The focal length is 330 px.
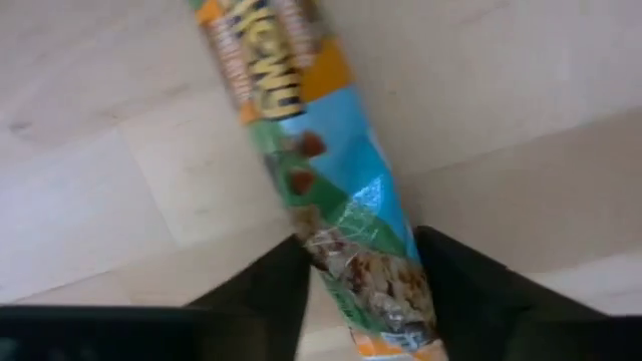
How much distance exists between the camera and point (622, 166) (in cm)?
9.3

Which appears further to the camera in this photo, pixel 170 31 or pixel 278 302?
pixel 170 31

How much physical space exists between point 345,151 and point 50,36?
9.1 centimetres

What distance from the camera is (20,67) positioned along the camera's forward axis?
0.094m

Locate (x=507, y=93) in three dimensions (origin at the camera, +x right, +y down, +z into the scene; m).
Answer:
(0.051, -0.025, 0.089)

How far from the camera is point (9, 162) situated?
0.338 ft

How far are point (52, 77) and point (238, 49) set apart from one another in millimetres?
66

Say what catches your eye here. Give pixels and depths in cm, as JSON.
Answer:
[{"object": "wrapped bar", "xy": [331, 191], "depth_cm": 7.5}]

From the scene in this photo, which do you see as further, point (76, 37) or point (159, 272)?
point (159, 272)

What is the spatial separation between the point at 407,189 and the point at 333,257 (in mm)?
35

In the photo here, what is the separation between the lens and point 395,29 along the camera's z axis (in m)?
0.086

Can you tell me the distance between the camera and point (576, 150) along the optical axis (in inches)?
3.65

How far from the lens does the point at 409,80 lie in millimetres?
90

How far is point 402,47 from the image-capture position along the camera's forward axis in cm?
8.7

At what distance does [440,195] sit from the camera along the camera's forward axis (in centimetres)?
9.9

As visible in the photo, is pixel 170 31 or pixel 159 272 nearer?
pixel 170 31

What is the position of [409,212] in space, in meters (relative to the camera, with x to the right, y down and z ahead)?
(0.027, 0.009, 0.101)

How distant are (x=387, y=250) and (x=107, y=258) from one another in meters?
0.097
